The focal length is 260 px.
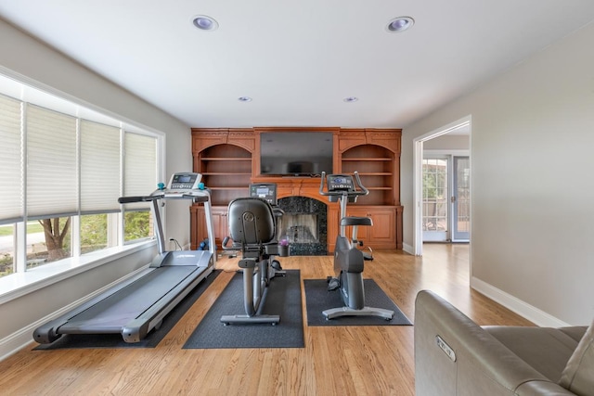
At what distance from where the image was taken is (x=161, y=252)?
358cm

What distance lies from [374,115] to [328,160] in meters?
1.23

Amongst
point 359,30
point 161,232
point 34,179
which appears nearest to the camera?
point 359,30

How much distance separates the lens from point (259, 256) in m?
2.38

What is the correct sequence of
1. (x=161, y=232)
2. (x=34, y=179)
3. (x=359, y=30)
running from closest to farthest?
(x=359, y=30), (x=34, y=179), (x=161, y=232)

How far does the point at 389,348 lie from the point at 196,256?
274 centimetres

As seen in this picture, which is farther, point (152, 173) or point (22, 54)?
point (152, 173)

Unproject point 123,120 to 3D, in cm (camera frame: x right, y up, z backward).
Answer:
(-214, 96, -315)

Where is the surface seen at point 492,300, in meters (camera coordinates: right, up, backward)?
(2.18, -1.14, -2.84)

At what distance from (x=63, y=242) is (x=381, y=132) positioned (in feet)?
17.2

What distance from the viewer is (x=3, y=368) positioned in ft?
5.75

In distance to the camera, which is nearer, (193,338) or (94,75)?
(193,338)

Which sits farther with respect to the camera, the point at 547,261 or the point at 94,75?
the point at 94,75

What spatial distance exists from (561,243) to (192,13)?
11.2ft

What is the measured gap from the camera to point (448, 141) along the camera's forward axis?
596 cm

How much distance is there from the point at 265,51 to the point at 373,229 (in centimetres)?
395

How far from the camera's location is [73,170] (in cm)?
282

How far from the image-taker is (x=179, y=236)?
4.65m

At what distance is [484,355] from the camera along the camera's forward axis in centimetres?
77

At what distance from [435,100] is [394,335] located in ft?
10.0

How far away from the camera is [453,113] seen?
11.7ft

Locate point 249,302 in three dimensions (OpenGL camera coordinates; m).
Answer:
(-0.43, -0.95, -2.30)

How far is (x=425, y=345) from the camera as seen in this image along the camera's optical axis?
1.14 meters
